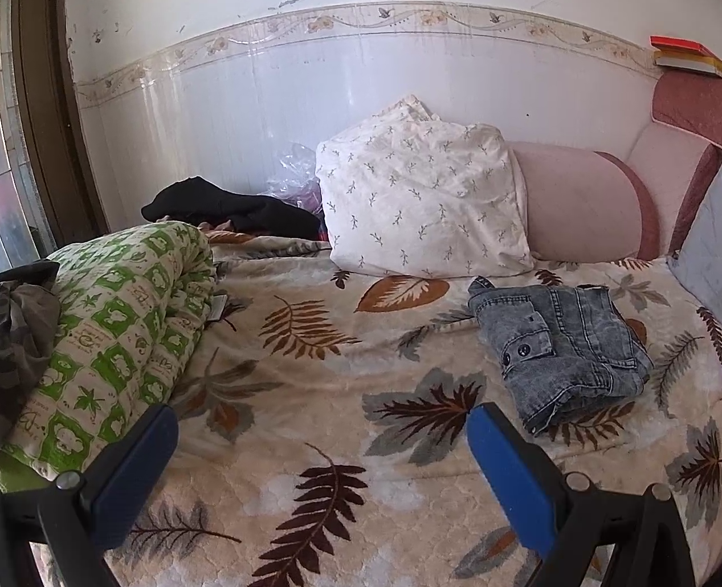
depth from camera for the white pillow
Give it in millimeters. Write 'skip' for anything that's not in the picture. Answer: 577 millimeters
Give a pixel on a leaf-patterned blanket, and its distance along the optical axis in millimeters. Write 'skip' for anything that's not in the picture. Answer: (326,509), 259 millimeters
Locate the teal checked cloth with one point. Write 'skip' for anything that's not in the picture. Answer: skip
